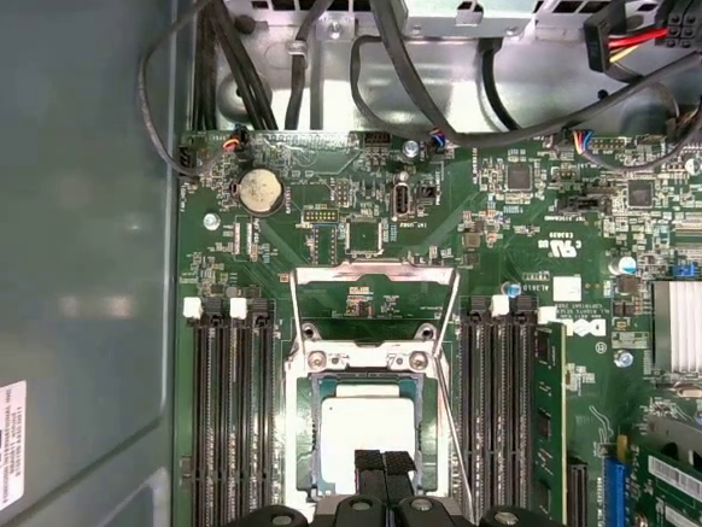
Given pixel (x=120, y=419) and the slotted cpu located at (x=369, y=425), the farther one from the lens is the slotted cpu located at (x=369, y=425).
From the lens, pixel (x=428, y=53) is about 9.7 in away.
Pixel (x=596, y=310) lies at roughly 8.9 in from the camera.
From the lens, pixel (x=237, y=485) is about 8.6 in away.
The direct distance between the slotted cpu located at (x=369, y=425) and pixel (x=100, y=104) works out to 6.5 in.
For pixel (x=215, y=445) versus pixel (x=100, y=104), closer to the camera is pixel (x=100, y=104).
